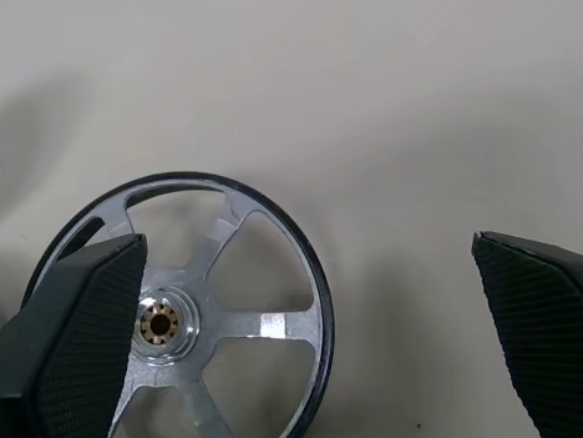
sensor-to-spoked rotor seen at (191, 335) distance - 12.8 centimeters
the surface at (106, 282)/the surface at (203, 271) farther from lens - The surface at (203, 271)
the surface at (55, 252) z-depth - 12.5 centimeters
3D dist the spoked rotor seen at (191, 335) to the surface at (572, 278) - 8.8 centimeters
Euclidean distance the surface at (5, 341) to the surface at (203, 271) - 6.7 centimeters
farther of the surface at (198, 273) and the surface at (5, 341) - The surface at (198, 273)
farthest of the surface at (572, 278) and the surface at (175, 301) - The surface at (175, 301)
